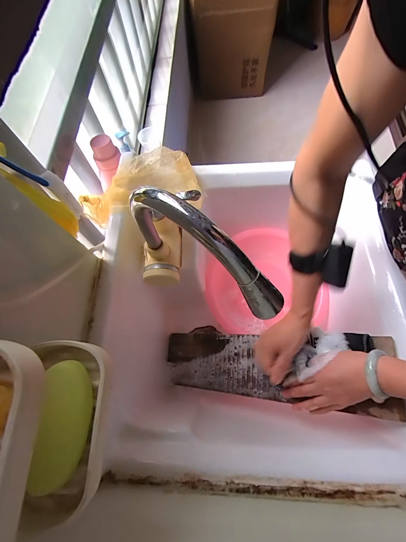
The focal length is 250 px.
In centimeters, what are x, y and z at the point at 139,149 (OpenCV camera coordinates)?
(-22.4, -43.1, 87.3)

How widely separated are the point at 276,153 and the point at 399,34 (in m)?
1.811

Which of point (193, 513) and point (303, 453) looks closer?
point (193, 513)

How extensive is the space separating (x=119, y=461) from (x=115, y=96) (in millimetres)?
934

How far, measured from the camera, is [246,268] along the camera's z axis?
0.217 metres

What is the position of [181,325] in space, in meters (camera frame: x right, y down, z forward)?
(-0.064, 0.159, 0.722)

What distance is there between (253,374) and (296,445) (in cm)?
14.9

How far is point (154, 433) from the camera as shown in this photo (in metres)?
0.408

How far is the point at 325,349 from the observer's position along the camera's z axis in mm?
451

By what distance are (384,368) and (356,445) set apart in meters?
0.143

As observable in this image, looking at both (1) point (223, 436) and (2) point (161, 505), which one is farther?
(1) point (223, 436)

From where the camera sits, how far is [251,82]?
5.426 feet

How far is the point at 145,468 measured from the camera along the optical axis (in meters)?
0.375

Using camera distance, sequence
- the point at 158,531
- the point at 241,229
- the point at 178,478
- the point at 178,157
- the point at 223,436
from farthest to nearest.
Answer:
the point at 241,229 → the point at 178,157 → the point at 223,436 → the point at 178,478 → the point at 158,531

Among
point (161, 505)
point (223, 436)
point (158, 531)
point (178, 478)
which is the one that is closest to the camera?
point (158, 531)

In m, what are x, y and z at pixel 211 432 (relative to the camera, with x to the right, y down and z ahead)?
(0.015, 0.284, 0.436)

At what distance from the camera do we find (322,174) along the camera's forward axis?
12.54 inches

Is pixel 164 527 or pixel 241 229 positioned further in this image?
pixel 241 229

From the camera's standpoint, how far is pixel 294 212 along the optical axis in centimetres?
36.9

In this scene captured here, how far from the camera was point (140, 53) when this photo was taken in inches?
41.56

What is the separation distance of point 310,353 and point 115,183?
0.494m

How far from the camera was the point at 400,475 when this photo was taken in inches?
13.77

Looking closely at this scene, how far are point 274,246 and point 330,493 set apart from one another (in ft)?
1.693
